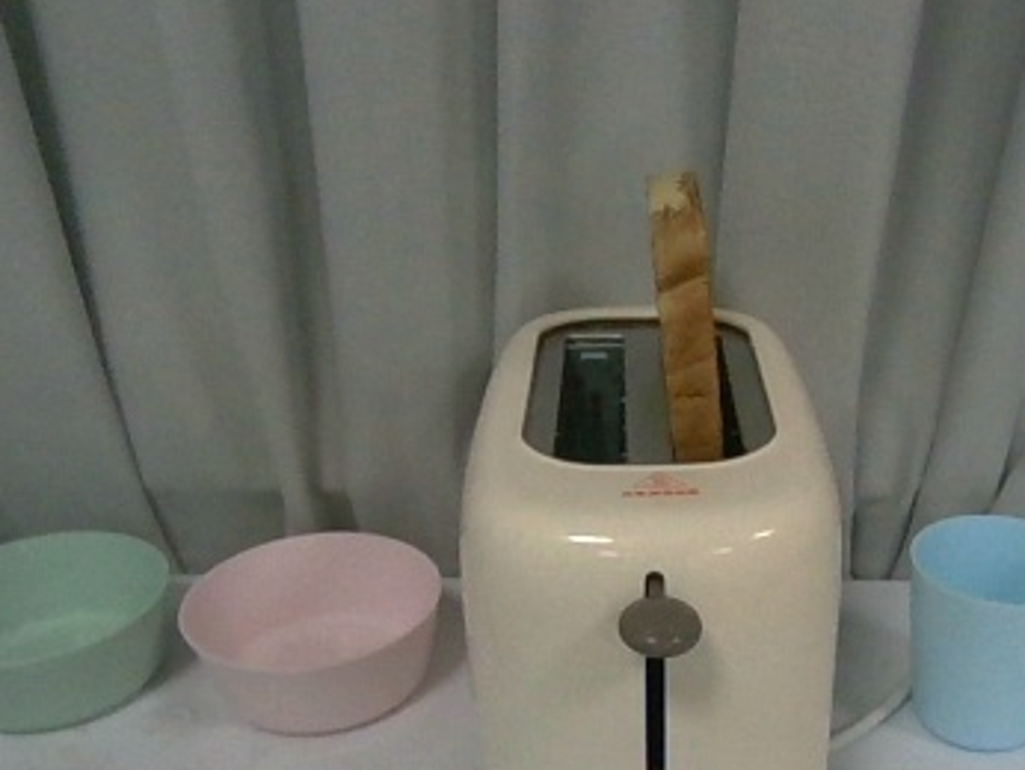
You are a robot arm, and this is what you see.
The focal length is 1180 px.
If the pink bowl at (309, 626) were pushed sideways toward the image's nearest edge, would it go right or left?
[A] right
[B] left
[B] left
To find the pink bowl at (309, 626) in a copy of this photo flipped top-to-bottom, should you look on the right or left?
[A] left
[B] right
[A] left
